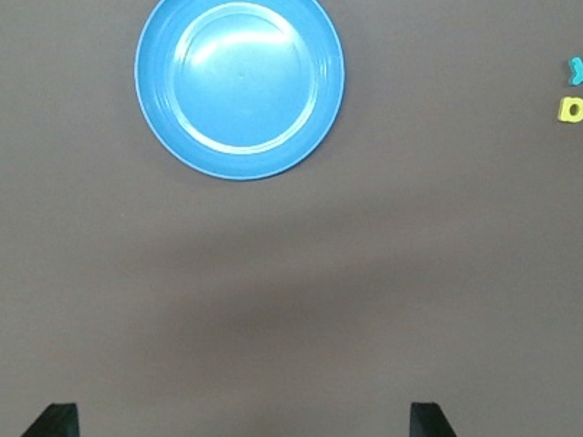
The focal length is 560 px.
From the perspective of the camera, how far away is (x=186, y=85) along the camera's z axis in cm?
54.0

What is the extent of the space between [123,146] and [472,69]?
1.166ft

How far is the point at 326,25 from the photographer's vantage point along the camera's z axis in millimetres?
518

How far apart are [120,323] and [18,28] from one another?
1.035 feet

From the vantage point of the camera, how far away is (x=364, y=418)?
2.065ft

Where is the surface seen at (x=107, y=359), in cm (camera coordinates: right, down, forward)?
(-20.0, 15.3, 60.6)

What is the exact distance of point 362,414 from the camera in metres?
0.628

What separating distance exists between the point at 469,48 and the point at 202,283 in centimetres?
35.9

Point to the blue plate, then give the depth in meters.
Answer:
(238, 72), 0.540 meters

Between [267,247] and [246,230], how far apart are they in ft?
0.095

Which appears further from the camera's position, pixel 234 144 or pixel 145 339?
pixel 145 339

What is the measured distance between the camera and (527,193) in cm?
57.9

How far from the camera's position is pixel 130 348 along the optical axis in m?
0.604

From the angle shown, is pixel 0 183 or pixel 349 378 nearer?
pixel 0 183

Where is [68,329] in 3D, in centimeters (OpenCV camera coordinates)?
(-23.9, 11.9, 59.7)

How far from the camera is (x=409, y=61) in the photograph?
54.6 cm

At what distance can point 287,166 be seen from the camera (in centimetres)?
54.5

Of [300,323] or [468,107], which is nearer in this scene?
[468,107]
